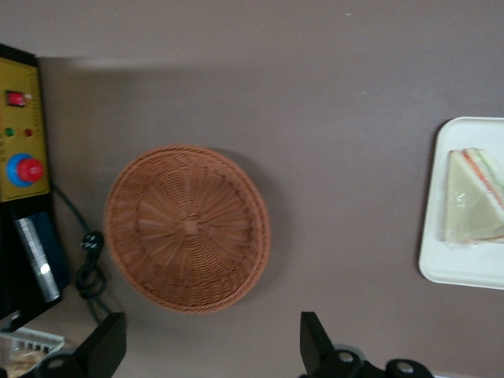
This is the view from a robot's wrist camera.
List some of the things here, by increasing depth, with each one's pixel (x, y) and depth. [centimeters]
wrapped sandwich: [475, 209]; 47.4 cm
white rectangular tray: [481, 264]; 48.6 cm
brown wicker basket: [185, 225]; 55.1 cm
black power cord: [91, 283]; 61.3 cm
white plastic basket: [24, 338]; 64.9 cm

